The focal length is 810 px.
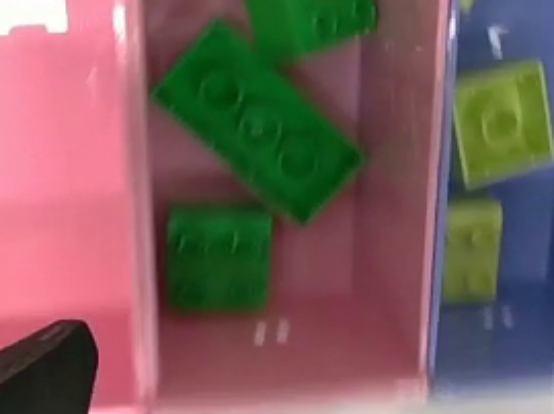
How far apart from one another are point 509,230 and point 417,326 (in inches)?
3.34

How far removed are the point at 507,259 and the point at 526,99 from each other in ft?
0.208

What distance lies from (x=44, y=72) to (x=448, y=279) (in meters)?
0.141

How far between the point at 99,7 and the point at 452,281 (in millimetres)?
139

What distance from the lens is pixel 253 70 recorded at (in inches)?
9.58

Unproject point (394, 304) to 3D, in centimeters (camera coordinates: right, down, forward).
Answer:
(3.5, 2.9, 23.5)

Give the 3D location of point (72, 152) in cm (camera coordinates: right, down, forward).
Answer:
(-6.2, -1.6, 25.3)

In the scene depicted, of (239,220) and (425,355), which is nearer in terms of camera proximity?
(425,355)

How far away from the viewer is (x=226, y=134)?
0.815 ft

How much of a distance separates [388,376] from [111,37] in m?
0.128

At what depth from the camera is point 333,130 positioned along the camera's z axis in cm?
25.2

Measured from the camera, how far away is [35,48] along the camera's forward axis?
0.802 feet

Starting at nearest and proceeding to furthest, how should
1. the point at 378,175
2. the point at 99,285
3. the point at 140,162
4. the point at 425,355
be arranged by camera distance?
the point at 140,162, the point at 425,355, the point at 378,175, the point at 99,285

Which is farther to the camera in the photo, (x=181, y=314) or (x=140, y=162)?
(x=181, y=314)

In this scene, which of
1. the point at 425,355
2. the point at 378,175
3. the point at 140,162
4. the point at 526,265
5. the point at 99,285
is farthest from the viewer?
the point at 526,265

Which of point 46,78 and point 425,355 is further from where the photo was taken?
point 46,78

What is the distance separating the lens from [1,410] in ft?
0.373

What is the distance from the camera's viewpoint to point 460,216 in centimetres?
25.9

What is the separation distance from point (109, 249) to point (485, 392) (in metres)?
0.126

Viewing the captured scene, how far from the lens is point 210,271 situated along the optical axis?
0.824 ft

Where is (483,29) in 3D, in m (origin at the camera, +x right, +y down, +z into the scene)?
(0.068, -0.058, 0.263)

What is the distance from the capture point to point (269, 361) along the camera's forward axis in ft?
0.738

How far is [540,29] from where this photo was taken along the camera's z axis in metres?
0.266
